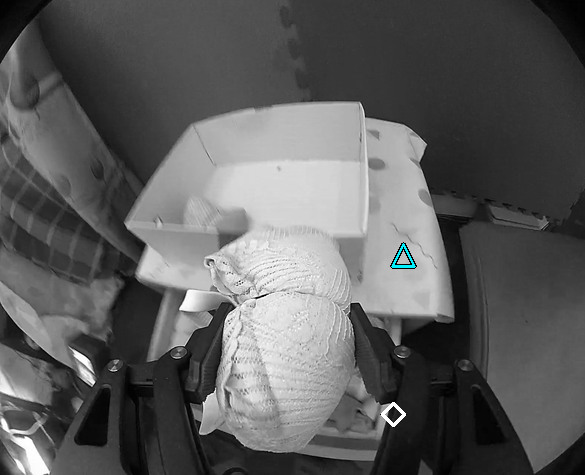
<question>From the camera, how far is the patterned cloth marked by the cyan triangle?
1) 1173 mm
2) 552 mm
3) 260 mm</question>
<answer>3</answer>
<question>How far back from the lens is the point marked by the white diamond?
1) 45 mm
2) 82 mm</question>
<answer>1</answer>
